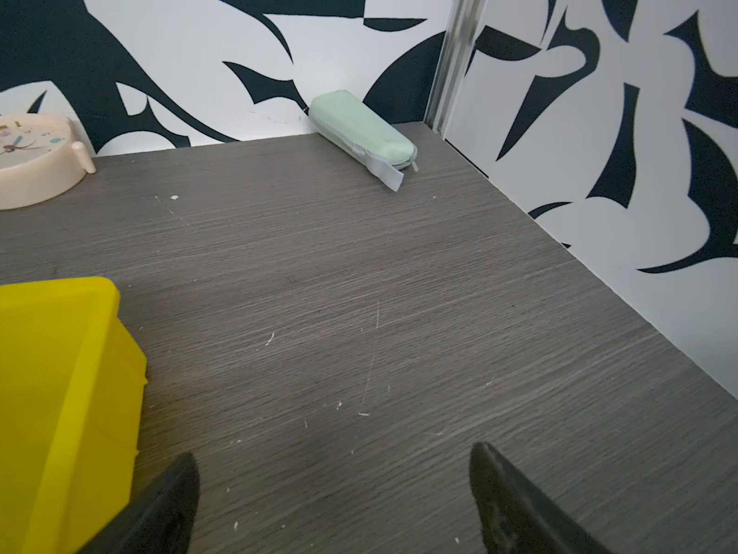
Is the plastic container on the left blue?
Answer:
No, the container on the left is yellow.
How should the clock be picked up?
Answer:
Gently, by its outer rim.
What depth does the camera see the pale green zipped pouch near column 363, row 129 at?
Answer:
~40.0 cm.
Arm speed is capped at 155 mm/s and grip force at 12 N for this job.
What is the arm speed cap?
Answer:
155 mm/s
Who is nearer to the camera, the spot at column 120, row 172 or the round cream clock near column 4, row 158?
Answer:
The round cream clock near column 4, row 158.
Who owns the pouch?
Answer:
I can't tell from the photo who owns it.
